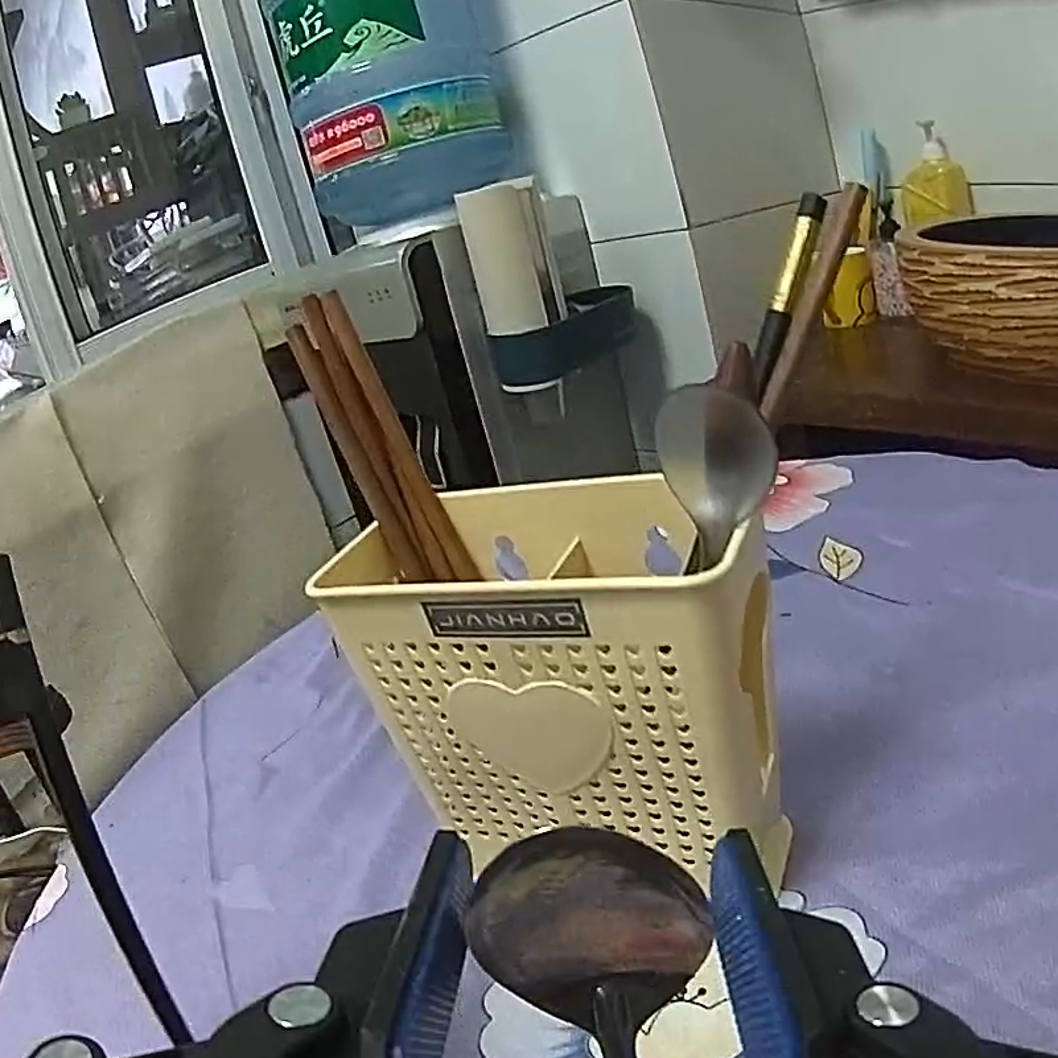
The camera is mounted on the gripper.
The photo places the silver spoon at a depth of 21.8 centimeters.
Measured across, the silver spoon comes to 3.2 centimeters.
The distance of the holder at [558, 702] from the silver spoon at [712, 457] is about 8.7 centimeters.
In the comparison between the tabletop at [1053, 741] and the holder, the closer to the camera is the holder.
